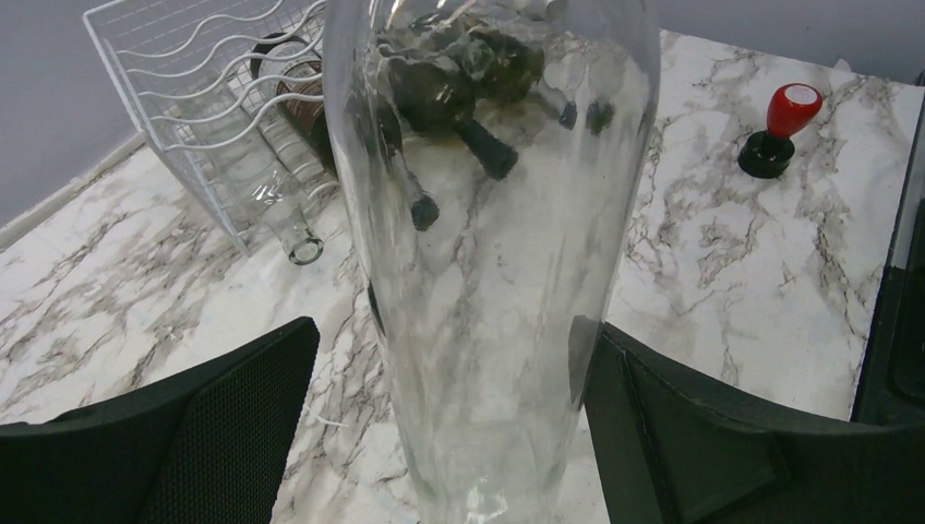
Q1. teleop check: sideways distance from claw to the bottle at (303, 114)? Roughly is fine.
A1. Left 14 cm.

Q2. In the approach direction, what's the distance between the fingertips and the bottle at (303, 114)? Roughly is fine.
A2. Approx. 30 cm.

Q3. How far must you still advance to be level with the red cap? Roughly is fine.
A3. Approx. 25 cm.

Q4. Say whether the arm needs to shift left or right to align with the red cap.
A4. Right.

